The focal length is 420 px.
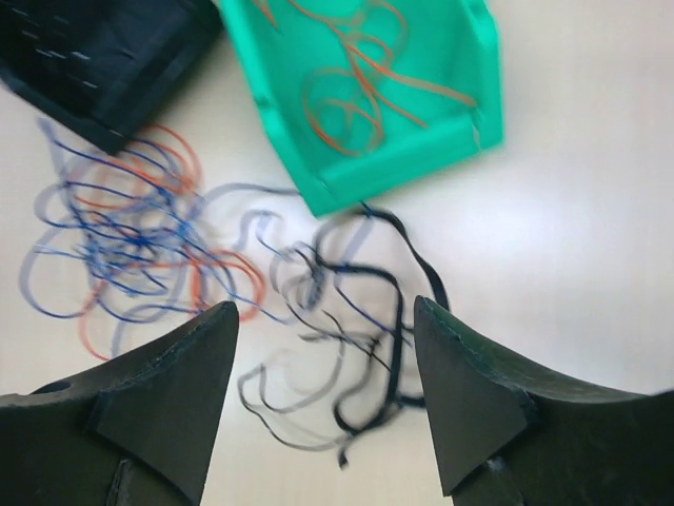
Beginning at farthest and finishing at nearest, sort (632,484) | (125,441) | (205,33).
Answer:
(205,33)
(125,441)
(632,484)

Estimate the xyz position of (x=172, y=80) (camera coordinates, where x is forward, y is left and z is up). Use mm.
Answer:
(274, 111, 116)

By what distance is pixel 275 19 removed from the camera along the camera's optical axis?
0.29 metres

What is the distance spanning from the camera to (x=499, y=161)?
10.61 inches

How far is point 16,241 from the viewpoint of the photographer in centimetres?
31.9

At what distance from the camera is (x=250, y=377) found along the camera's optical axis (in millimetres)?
290

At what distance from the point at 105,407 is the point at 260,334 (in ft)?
0.74

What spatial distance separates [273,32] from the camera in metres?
0.29

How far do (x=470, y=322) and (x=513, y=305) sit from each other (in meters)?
0.03

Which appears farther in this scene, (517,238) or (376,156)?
(517,238)

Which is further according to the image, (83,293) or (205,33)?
(83,293)

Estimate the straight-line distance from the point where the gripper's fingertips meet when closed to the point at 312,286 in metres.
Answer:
0.14

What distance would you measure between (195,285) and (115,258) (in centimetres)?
6.7

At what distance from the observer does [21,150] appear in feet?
1.05

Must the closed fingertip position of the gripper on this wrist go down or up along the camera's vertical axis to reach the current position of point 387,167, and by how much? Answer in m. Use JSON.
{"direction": "up", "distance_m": 0.070}

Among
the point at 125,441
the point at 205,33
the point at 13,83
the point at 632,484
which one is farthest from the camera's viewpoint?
the point at 205,33

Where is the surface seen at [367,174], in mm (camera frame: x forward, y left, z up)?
(240, -16, 47)

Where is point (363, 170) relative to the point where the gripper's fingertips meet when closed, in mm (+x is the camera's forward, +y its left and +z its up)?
(89, -19, 68)

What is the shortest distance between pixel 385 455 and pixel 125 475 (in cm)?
23.5

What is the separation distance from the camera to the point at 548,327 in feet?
0.86

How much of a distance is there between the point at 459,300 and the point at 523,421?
217 mm

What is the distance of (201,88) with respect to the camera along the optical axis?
0.30m

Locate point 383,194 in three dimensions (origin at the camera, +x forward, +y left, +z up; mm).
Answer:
(280, -30, 41)

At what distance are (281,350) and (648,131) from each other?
0.902ft

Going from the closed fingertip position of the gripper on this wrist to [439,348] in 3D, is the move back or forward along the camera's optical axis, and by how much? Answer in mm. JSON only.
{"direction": "back", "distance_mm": 37}

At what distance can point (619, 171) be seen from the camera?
25.9cm

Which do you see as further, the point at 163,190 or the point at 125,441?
the point at 163,190
